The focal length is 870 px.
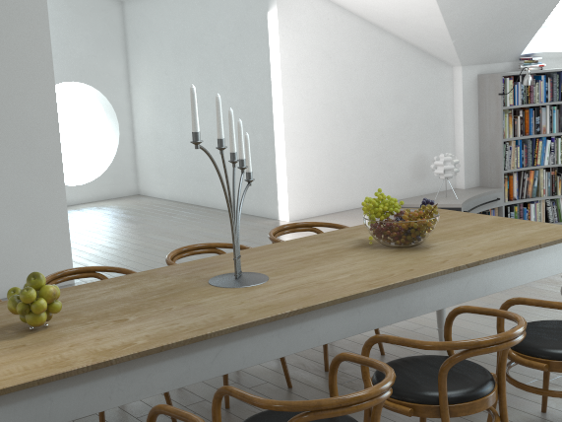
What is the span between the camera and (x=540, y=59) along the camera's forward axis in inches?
437

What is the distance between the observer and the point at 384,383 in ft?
9.01

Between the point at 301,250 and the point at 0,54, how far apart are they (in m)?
3.52

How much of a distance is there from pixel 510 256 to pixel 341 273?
0.82 meters

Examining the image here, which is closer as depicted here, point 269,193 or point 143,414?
point 143,414

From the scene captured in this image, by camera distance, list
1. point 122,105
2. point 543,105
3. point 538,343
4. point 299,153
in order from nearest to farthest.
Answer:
point 538,343 → point 299,153 → point 543,105 → point 122,105

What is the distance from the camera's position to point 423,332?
551 cm

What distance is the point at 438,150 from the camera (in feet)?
35.0

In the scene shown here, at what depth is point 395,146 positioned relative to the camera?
33.6 ft

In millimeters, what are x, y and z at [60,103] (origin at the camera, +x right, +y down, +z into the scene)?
(-4726, -2315, 18387)

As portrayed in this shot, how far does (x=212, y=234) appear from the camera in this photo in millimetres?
8938

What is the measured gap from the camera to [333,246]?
14.3ft

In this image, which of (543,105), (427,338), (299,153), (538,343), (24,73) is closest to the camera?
(538,343)

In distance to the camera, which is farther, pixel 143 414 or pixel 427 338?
pixel 427 338

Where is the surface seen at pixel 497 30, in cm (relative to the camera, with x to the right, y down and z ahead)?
(240, -202, 999)

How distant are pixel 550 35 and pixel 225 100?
4.10 m

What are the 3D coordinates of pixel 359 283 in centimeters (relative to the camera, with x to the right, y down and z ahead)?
(32, 30, 365)

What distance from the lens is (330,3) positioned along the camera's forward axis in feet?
30.9

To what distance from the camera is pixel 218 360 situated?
125 inches

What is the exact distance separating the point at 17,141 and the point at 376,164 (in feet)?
15.1

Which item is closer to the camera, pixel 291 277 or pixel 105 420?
pixel 291 277

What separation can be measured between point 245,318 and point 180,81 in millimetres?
7802

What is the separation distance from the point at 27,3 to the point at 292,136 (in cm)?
346
